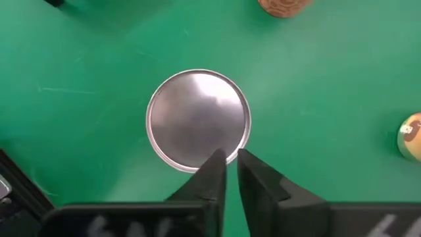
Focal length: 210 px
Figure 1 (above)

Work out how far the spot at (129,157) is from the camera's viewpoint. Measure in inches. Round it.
9

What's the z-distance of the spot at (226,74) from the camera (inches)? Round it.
9

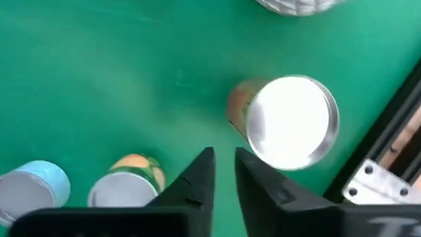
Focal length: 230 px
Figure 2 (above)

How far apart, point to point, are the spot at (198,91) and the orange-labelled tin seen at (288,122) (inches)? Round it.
5

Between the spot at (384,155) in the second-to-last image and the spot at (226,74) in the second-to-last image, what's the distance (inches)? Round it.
9

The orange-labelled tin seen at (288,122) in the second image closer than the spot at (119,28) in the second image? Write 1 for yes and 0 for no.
1

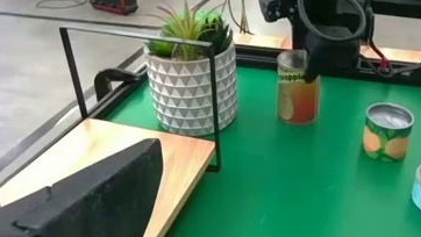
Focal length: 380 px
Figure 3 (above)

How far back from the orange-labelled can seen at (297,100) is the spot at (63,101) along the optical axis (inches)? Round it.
74

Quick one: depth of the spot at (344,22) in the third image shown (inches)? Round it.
18

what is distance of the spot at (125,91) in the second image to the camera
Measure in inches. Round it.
10

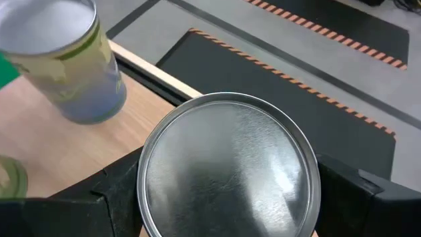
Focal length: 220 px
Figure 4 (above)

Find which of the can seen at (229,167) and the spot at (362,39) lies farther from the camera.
spot at (362,39)

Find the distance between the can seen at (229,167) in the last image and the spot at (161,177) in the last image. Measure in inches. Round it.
1

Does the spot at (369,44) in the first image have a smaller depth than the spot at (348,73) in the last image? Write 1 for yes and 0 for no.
1

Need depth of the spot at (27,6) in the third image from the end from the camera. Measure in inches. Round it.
10

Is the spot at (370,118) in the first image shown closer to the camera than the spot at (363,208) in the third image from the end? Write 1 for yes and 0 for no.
0

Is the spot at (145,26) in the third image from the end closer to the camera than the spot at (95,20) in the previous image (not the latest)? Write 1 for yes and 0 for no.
1

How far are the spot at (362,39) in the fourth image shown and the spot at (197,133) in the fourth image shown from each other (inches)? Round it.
83

